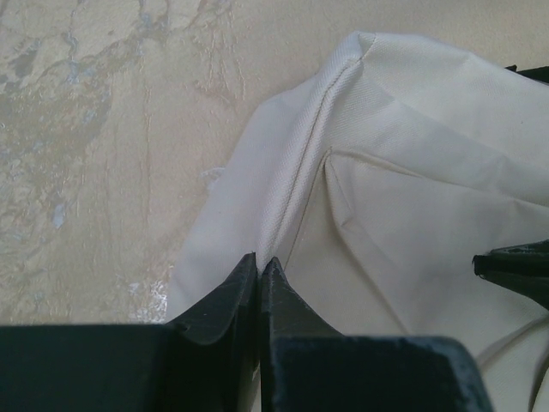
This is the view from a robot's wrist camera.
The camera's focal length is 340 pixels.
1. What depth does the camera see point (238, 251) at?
About 18.1 centimeters from the camera.
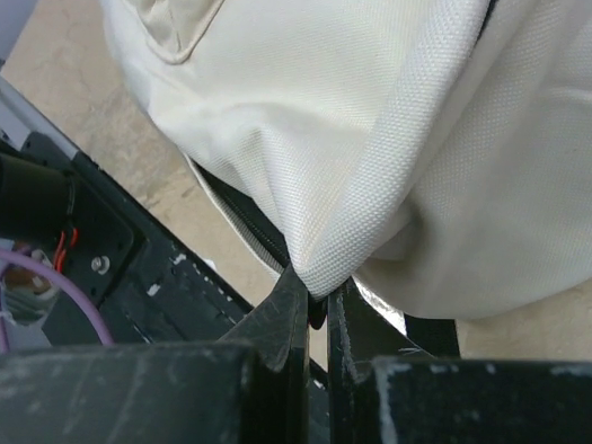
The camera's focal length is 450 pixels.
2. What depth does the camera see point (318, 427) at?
About 23.3 centimeters from the camera.
